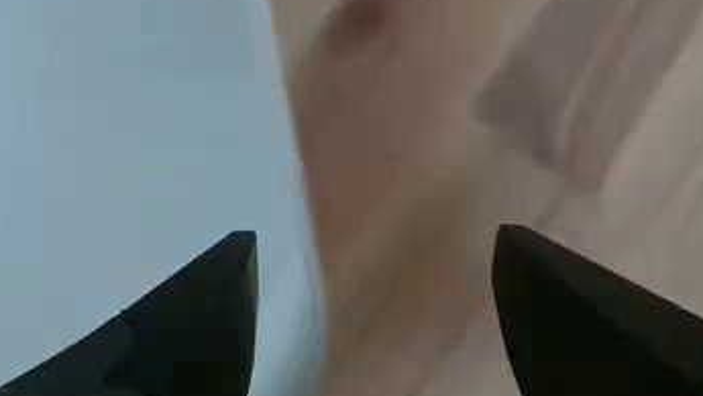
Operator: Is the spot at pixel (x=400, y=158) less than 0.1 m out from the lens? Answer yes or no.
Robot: No
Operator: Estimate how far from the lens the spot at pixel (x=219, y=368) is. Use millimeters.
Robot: Looks like 81 mm.
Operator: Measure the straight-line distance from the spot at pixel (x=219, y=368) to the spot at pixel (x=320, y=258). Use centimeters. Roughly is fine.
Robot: Estimated: 10 cm.
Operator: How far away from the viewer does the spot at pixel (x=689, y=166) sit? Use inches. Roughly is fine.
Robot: Close to 8 in.
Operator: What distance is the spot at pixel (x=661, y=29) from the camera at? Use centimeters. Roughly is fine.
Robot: It's 19 cm away.
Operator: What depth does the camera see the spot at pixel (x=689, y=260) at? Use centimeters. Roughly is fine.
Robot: I'd estimate 19 cm.
